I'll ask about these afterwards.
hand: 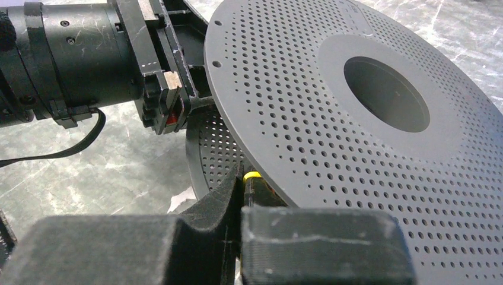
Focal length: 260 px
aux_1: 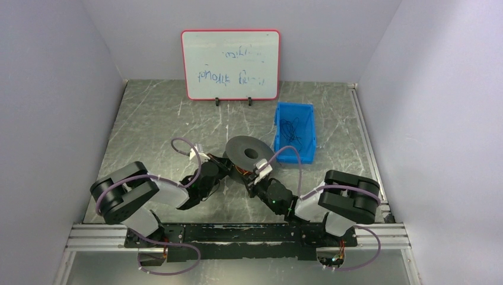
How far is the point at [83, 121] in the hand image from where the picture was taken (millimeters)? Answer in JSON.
{"value_mm": 289}

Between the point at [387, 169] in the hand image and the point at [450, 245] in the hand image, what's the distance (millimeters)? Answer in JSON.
{"value_mm": 36}

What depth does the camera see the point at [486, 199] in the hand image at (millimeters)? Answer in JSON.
{"value_mm": 120}

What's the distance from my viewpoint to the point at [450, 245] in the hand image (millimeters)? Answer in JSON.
{"value_mm": 98}

